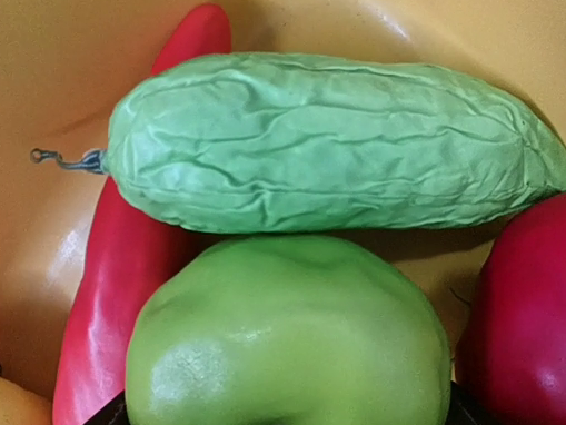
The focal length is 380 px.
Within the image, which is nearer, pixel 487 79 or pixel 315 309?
pixel 315 309

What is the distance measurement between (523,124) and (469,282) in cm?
6.0

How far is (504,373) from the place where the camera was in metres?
0.07

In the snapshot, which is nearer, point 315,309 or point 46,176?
point 315,309

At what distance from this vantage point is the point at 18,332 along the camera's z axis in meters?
0.13

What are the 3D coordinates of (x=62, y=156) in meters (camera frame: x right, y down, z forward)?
(-0.073, -0.019, 0.112)

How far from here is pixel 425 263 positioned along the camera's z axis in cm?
12.0

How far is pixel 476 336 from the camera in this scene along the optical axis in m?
0.08

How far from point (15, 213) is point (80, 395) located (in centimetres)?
6.9

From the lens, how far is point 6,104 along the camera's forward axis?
8.8 cm

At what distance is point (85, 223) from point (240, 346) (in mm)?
94

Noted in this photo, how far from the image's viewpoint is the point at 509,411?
2.73 inches

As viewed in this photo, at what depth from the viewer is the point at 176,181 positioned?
70 millimetres

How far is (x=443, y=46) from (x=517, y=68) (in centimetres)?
2.6

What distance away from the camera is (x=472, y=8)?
0.273ft

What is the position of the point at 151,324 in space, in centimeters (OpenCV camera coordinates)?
(-2.6, 2.2, 6.9)

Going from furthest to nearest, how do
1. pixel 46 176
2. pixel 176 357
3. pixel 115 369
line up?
pixel 46 176 → pixel 115 369 → pixel 176 357

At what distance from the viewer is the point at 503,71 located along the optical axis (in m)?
0.09

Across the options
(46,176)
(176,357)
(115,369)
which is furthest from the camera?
(46,176)

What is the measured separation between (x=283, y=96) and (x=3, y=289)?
5.54 inches

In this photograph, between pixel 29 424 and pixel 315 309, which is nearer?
pixel 315 309

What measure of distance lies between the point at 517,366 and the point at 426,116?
6.0 cm

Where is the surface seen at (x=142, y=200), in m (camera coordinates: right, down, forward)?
(-0.028, -0.002, 0.074)
